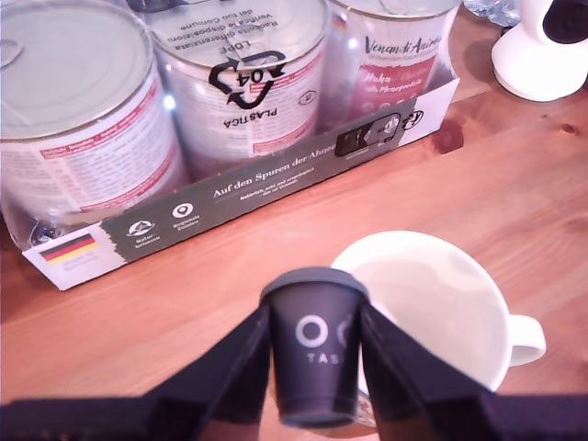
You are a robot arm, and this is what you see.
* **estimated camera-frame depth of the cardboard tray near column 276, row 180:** 28.0 cm.
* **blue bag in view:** 0.
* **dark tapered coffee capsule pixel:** column 315, row 344
